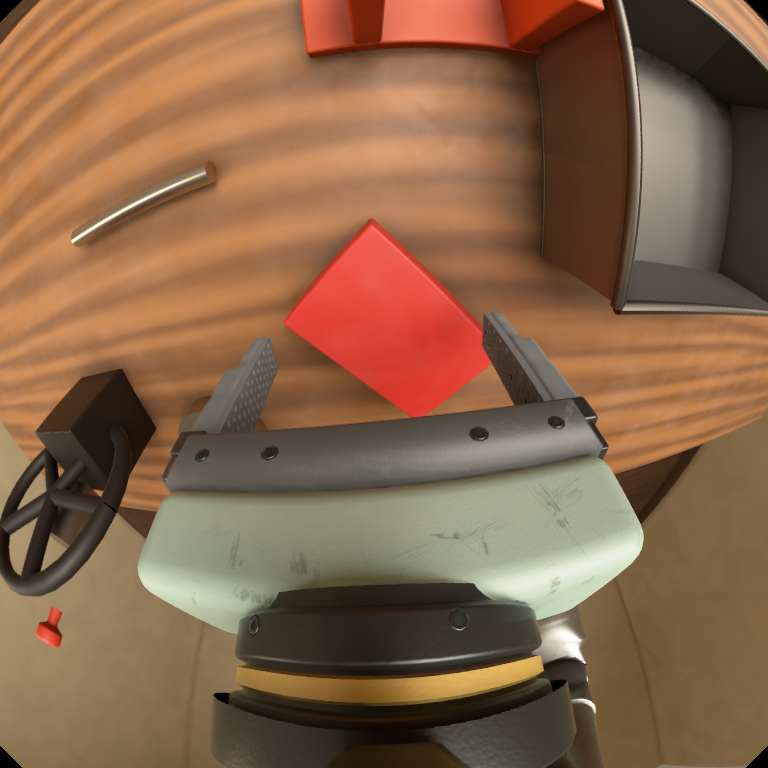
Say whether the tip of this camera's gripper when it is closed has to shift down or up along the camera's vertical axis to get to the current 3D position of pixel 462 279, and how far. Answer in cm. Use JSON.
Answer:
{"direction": "up", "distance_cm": 4.9}

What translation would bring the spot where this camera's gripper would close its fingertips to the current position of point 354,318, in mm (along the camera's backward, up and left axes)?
(-22, 16, 14)

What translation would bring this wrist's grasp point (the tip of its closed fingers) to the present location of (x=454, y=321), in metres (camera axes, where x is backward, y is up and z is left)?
(-0.025, 0.015, -0.046)

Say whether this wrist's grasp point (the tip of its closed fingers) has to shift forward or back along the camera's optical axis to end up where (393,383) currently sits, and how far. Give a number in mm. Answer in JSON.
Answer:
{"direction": "forward", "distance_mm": 51}

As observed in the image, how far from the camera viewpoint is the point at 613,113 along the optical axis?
0.078 meters

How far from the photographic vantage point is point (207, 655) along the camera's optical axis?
7.466 ft

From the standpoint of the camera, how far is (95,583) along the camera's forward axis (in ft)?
4.727

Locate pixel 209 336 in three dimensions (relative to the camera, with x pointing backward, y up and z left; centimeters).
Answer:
(-22.3, 3.8, 13.8)

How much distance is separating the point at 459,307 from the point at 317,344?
3.54 inches

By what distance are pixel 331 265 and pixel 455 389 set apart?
4.62 inches

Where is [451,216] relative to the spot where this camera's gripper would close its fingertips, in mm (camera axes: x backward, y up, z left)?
(-18, 84, -47)

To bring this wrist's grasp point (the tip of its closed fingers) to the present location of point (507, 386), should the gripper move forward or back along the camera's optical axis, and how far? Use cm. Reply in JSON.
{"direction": "back", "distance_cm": 3.2}

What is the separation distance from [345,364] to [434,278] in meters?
0.079

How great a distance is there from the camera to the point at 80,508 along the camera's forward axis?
14.5cm

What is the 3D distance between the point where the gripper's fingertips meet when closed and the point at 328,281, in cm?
4.5

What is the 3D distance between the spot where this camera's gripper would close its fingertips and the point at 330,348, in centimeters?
4.5

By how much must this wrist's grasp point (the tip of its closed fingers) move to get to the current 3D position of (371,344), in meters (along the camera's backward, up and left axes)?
(-0.033, 0.002, 0.004)

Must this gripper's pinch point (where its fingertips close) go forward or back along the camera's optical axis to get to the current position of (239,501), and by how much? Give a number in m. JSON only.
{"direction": "back", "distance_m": 0.101}

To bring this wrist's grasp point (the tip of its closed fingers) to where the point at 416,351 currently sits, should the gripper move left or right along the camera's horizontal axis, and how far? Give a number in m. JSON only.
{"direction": "right", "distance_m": 0.024}

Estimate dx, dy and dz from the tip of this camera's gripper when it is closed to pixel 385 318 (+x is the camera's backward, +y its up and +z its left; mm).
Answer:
(-23, 16, -4)
